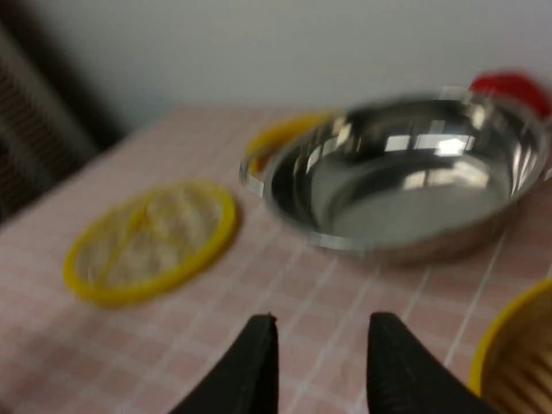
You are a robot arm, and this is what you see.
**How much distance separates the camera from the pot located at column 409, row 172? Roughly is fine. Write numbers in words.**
Four hundred eighty-four millimetres

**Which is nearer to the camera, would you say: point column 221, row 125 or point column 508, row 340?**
Point column 508, row 340

